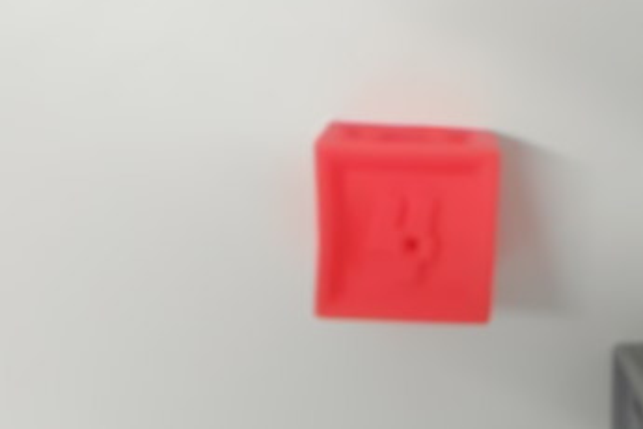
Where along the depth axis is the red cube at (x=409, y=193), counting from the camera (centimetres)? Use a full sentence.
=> The depth of the red cube at (x=409, y=193) is 27.7 centimetres.
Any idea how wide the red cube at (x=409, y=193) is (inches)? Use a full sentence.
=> The physical width of the red cube at (x=409, y=193) comes out to 2.0 inches.
